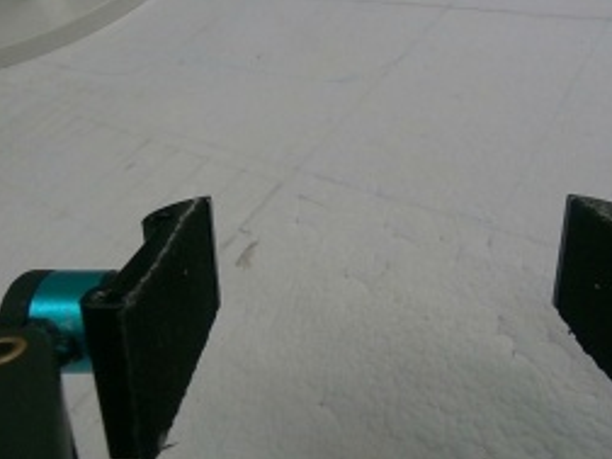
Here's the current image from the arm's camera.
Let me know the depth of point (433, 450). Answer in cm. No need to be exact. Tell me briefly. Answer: Point (433, 450) lies at roughly 11 centimetres from the camera.
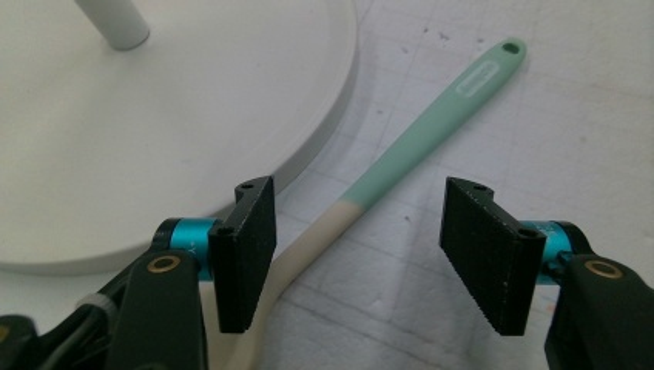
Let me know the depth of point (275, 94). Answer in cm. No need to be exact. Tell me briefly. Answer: Point (275, 94) lies at roughly 13 centimetres from the camera.
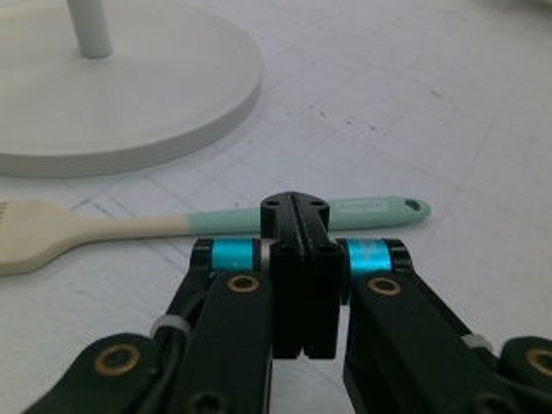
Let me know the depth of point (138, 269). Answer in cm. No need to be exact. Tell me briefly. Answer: Point (138, 269) lies at roughly 14 centimetres from the camera.
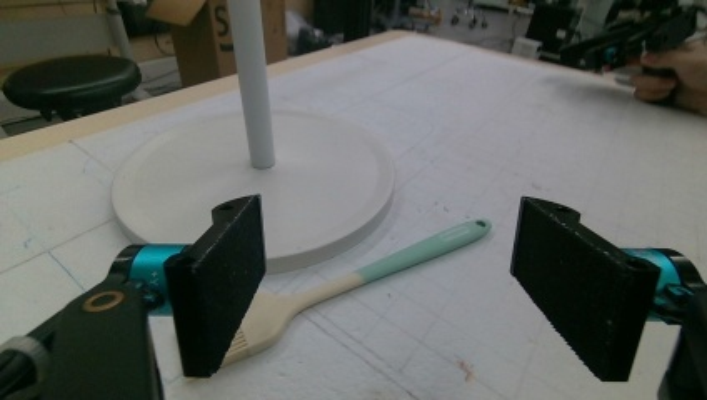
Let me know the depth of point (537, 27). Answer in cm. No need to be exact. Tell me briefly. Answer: Point (537, 27) lies at roughly 294 centimetres from the camera.
